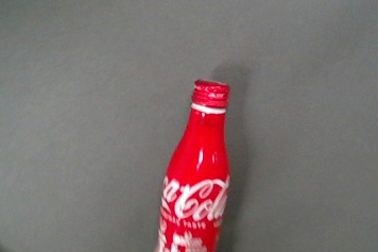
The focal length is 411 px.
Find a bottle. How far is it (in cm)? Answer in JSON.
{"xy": [192, 199], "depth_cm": 29.3}
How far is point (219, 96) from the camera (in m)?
0.29
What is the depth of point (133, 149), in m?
0.35
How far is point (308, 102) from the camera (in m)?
0.34
